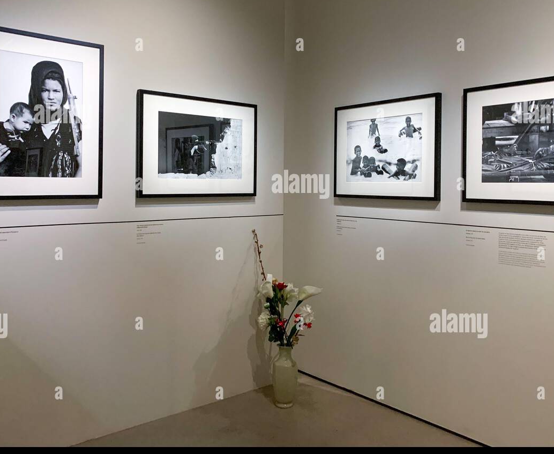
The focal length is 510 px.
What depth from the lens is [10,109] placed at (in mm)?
2491

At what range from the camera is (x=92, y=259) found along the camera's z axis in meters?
2.81

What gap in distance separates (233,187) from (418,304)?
1.38m

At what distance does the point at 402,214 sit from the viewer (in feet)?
9.83

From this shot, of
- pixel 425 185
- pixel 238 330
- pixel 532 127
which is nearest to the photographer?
pixel 532 127

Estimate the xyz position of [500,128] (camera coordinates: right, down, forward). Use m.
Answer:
(1.11, -0.49, 2.47)

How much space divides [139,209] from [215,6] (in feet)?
4.56

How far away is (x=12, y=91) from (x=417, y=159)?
2123 mm

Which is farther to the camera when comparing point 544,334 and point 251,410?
point 251,410

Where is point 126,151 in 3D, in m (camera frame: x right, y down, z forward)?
(-0.84, -0.42, 2.90)

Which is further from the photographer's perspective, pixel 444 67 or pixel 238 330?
pixel 238 330

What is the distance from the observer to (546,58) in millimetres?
2299

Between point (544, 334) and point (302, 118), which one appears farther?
point (302, 118)

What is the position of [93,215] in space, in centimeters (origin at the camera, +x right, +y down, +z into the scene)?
(-99, -7, 280)

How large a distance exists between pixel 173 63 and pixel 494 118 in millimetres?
1847

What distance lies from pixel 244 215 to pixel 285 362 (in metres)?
0.99

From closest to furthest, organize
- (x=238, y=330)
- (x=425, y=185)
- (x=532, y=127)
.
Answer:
(x=532, y=127) → (x=425, y=185) → (x=238, y=330)

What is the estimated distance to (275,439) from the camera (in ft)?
9.32

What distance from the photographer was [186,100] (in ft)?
10.2

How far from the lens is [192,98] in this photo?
123 inches

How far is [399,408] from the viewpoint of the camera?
306 centimetres

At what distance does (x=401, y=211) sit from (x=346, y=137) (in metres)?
0.63

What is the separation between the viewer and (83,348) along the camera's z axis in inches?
111
